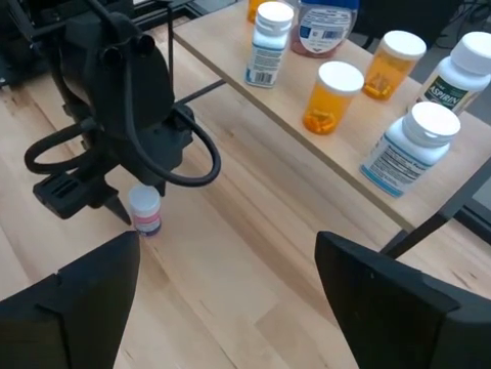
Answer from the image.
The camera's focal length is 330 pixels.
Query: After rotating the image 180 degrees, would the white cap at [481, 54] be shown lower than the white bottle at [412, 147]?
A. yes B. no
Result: A. yes
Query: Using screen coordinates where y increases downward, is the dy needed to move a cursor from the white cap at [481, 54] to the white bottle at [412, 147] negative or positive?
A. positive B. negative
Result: A. positive
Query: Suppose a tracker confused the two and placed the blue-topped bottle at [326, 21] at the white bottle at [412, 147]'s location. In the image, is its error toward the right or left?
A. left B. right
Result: B. right
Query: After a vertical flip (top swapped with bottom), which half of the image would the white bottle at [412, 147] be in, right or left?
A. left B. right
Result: B. right
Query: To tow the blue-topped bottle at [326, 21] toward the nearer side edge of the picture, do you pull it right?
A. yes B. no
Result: A. yes
